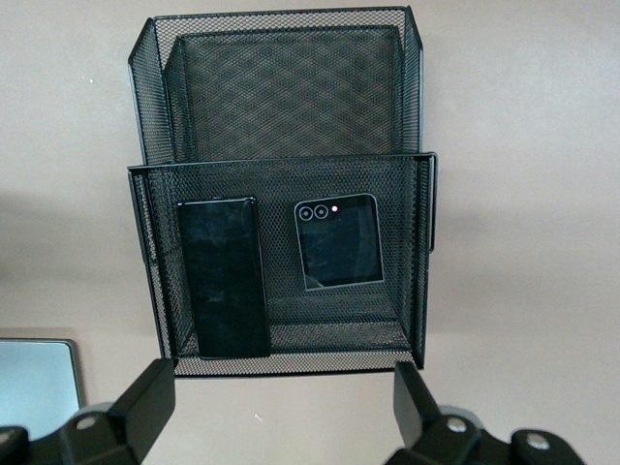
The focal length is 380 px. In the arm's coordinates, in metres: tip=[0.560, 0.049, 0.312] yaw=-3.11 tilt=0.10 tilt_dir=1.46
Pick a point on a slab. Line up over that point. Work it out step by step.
Slab: pixel (224, 276)
Where the gripper would land: (301, 258)
Offset right in the image ≈ -0.069 m
Offset up in the image ≈ -0.016 m
Image right, in the arm's axes = (cos(yaw), sin(yaw)) = (cos(-3.11), sin(-3.11)) = (-1.000, -0.032)
Image up, in the arm's axes = (-sin(yaw), cos(yaw)) = (0.032, -1.000)
Move = offset right * image right + offset up * image up = -0.069 * (-1.000, -0.032) + (-0.016) * (0.032, -1.000) = (0.068, 0.018) m
Goal = tip + move = (0.560, 0.049) + (0.068, 0.018) = (0.628, 0.067) m
Length of the move = sqrt(0.068^2 + 0.018^2) = 0.070 m
Lined up before the move (within 0.02 m)? 0.070 >= 0.02, so no
